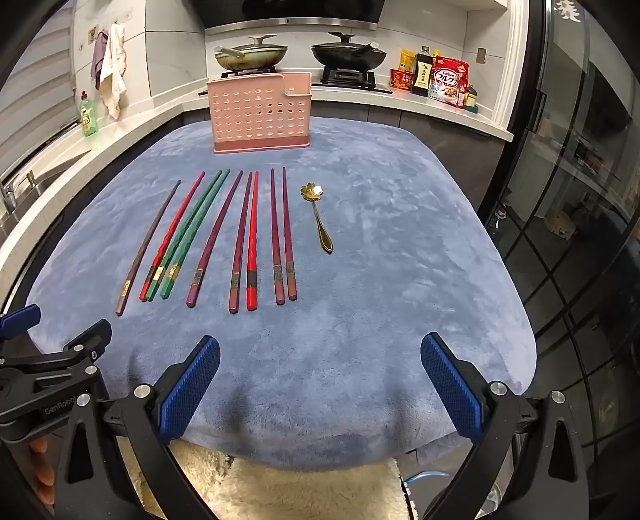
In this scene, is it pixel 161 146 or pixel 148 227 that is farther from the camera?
pixel 161 146

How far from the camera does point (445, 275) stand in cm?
23.9

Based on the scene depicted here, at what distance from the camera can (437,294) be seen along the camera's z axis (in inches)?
8.74

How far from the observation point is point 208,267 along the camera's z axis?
0.224 meters

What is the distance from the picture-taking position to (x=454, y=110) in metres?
0.730

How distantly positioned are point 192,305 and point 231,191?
17.8cm

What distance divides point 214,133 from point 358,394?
1.510 ft

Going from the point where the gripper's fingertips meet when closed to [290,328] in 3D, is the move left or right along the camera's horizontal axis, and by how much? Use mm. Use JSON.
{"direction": "left", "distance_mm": 26}

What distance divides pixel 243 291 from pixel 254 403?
0.098m

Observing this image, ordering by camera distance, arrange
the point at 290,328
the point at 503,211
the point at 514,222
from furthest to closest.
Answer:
the point at 503,211 > the point at 514,222 > the point at 290,328

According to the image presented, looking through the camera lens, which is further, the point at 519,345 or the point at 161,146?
the point at 161,146

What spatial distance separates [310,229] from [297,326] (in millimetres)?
118

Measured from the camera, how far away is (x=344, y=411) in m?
0.150

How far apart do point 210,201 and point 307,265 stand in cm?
16.7

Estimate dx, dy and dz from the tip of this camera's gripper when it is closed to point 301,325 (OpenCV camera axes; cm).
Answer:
(-1.8, 0.8, 6.4)

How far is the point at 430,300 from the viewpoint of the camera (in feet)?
0.711

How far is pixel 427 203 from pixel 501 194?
3.315 ft

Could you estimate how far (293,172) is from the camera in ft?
1.155

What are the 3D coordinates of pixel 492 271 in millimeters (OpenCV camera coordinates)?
(207, 2, 249)

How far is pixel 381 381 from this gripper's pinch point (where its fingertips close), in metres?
0.073

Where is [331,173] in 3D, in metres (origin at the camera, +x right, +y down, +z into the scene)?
(0.015, -0.145, 0.357)

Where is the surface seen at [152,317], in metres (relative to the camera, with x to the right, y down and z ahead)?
(-0.152, 0.044, 0.182)

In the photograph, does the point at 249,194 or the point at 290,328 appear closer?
the point at 290,328

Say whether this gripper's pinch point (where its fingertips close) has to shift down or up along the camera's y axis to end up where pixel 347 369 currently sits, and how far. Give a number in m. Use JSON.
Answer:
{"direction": "down", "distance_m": 0.037}

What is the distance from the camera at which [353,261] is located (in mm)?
242

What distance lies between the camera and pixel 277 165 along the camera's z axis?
369 millimetres

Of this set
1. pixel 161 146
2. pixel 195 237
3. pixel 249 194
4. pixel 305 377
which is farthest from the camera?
pixel 161 146
